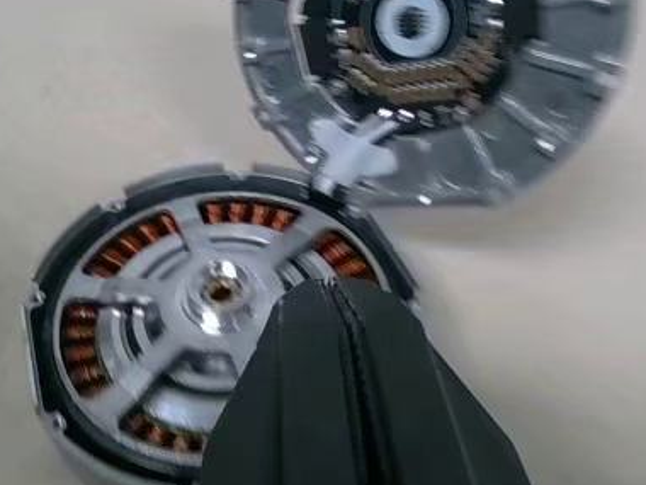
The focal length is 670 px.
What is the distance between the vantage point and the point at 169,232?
18.0 centimetres

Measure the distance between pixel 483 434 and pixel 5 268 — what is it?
169 millimetres

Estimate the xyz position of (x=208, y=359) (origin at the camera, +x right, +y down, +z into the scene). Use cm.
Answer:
(-2.7, 2.7, 15.4)

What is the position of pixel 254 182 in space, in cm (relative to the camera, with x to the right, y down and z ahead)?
(-2.0, -1.7, 19.2)

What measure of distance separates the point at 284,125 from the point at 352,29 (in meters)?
0.031

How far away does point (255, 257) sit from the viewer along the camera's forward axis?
175mm

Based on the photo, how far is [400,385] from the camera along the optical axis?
0.071 meters

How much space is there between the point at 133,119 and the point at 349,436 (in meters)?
0.205

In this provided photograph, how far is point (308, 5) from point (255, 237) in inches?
2.44

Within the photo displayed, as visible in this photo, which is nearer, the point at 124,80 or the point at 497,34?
the point at 497,34

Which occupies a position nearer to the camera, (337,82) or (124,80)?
(337,82)

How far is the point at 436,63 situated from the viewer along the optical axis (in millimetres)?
167

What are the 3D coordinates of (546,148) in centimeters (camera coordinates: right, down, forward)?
(5.1, -2.2, 16.1)

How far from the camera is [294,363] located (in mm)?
74

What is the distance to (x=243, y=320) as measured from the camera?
0.162m

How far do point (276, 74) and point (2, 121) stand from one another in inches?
4.86

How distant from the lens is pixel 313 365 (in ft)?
0.239

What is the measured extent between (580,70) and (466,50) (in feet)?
0.086

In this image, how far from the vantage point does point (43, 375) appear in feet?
0.479

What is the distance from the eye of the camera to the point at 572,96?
15.5cm
